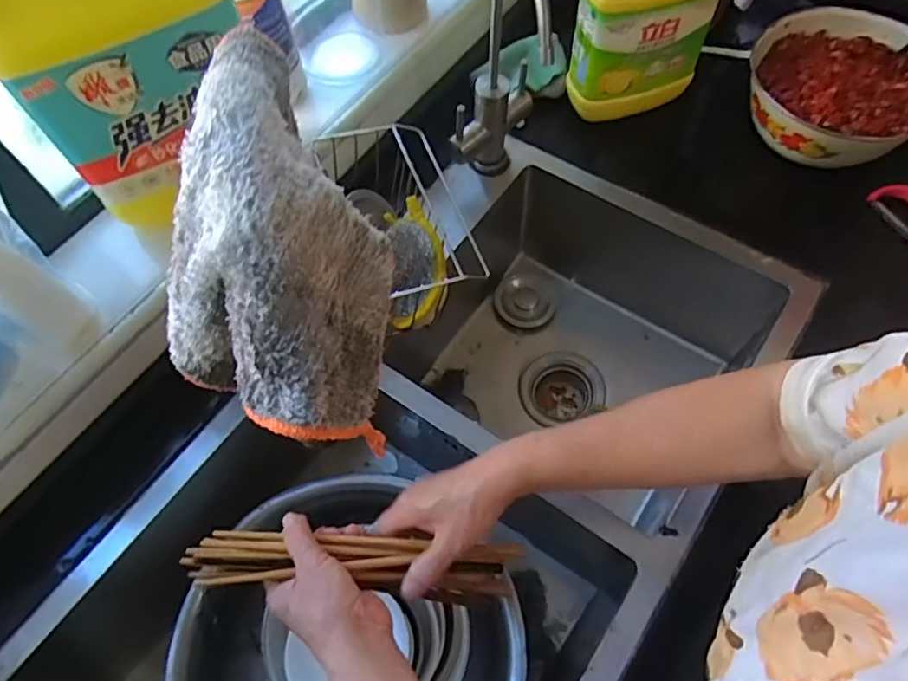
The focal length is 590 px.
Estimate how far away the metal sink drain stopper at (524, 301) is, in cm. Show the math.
Endpoints: (492, 301), (556, 301)
True size ≈ 8.9 cm
Size in pixels = 556 - 492 = 64 px
Depth = focal length × true size / size in pixels = 590 × 8.9 / 64 = 82.0 cm
